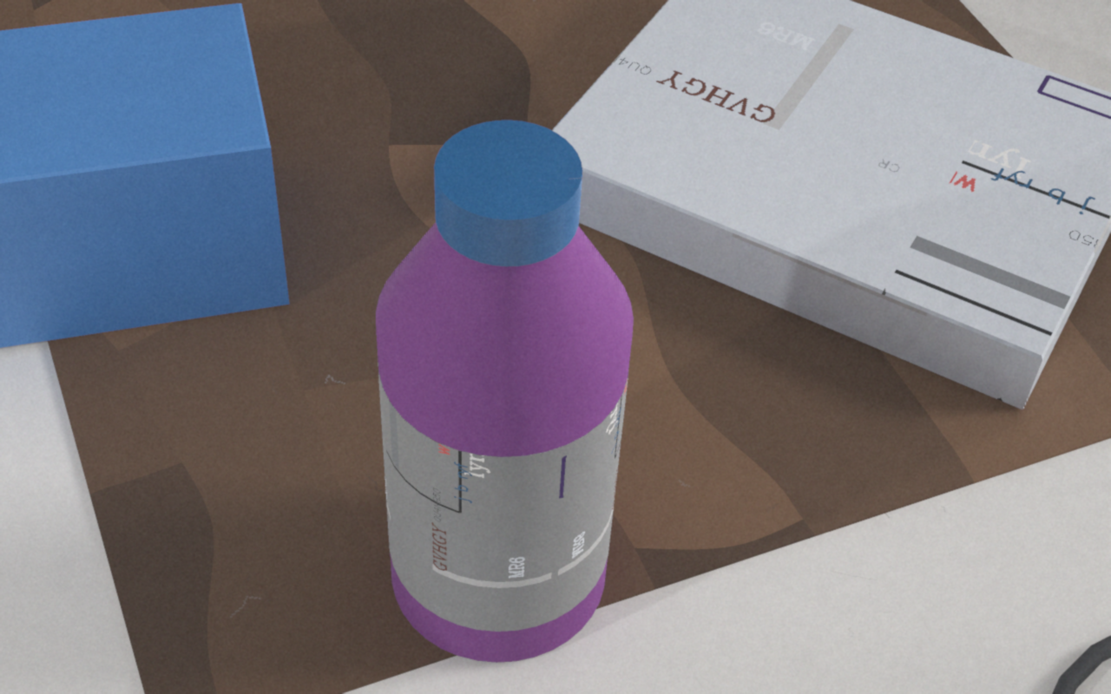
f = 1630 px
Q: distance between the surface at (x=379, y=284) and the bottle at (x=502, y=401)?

171 mm

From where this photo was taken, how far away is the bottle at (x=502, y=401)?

341 mm

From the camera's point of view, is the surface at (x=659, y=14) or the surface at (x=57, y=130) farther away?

the surface at (x=659, y=14)

